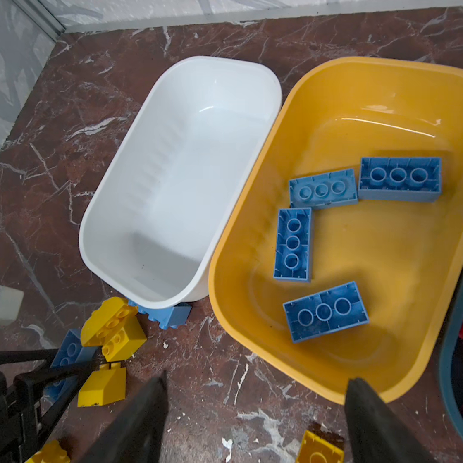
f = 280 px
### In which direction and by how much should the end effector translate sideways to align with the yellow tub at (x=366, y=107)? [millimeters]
right by 117 millimeters

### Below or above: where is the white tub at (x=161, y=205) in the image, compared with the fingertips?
above

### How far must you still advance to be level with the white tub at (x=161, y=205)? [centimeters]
approx. 26.8 centimeters

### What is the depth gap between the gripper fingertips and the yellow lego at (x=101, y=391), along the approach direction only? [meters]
approx. 0.119 meters

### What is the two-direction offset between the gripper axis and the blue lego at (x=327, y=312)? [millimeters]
right by 65 millimeters, down by 76 millimeters

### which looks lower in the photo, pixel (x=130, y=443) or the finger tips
pixel (x=130, y=443)

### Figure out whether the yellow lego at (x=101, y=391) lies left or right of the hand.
left

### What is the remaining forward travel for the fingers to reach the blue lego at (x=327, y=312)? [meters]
approx. 0.118 meters

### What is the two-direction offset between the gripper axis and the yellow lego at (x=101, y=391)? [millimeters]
left by 145 millimeters, down by 168 millimeters

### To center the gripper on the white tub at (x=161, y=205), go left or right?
left

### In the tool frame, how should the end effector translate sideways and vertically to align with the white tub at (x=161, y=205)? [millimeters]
left by 110 millimeters, down by 45 millimeters

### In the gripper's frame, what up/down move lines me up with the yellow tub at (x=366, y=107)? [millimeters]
up by 64 millimeters

